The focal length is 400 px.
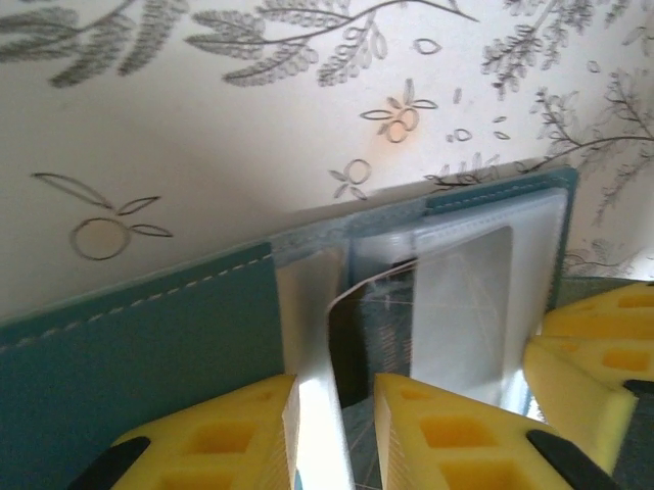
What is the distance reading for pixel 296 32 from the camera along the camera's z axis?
7.2 centimetres

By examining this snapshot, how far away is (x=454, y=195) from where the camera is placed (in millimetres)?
102

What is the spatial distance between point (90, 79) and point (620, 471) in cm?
13.6

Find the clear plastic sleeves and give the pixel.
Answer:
(460,306)

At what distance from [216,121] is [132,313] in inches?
1.44

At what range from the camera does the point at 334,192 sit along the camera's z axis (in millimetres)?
88

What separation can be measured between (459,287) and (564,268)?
6.7 cm

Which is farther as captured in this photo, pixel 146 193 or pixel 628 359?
pixel 628 359

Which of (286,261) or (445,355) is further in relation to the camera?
(445,355)

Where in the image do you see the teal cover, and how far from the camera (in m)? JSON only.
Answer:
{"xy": [133, 347], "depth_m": 0.069}

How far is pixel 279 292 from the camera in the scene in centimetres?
8.3

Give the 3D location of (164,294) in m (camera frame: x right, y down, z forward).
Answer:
(-0.030, 0.009, 0.070)

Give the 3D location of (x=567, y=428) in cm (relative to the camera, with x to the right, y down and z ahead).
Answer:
(6.4, 4.9, 10.6)

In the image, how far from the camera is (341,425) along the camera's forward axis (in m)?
0.099

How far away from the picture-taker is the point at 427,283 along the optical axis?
94 mm

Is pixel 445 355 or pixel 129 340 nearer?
pixel 129 340

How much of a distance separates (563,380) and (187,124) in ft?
0.369

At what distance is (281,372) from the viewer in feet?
0.286

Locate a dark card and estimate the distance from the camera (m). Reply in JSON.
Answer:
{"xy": [349, 337], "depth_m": 0.090}

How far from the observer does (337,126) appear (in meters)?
0.083
